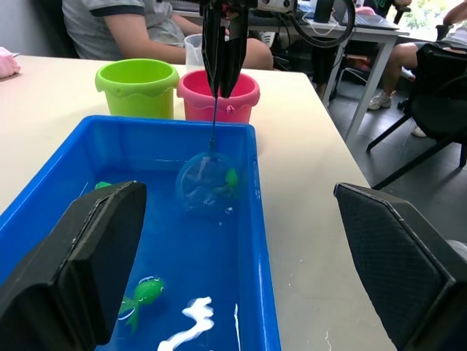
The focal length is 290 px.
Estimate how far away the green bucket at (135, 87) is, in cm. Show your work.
Physical span ~ 10.7 cm
Edge pixels: (96, 84), (173, 91)
Apparent span = sqrt((173 - 96)**2 + (91 - 84)**2) = 77 px
Distance from the camera = focal length * physical span / apparent span = 290 * 10.7 / 77 = 40.3 cm
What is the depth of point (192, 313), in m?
0.22
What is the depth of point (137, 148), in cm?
34.4
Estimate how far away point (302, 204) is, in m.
0.34
